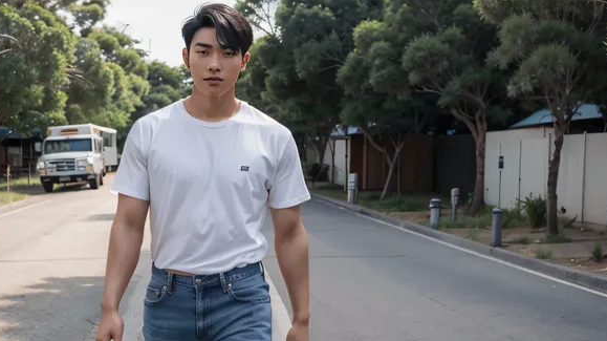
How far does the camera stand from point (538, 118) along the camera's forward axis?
2262 centimetres

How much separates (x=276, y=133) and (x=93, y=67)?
117 feet

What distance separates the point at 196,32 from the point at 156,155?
48 cm

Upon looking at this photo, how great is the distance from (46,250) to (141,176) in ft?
34.5

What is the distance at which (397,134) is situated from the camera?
2809 centimetres

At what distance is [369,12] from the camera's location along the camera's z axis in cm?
2636

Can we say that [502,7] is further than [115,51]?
No

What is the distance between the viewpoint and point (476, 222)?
56.1ft

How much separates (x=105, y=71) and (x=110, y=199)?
44.4 ft

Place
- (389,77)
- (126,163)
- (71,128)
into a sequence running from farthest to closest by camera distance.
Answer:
(71,128), (389,77), (126,163)

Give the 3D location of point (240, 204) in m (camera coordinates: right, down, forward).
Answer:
(-0.22, 0.12, 2.62)

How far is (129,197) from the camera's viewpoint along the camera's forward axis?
2.66m

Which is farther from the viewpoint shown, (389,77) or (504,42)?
(389,77)

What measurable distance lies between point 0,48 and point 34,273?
68.6 ft

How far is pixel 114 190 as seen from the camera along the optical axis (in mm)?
2740

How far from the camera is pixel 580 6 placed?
46.3ft

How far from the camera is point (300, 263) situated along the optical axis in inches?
108

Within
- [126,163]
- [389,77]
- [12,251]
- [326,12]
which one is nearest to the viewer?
[126,163]

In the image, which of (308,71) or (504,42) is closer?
(504,42)

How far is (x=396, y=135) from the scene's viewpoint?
99.5 feet

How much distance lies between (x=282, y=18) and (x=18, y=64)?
32.0 ft

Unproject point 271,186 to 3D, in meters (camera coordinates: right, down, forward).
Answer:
(-0.12, 0.06, 2.74)

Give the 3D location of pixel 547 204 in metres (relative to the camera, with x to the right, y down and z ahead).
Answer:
(4.71, 0.65, 14.49)
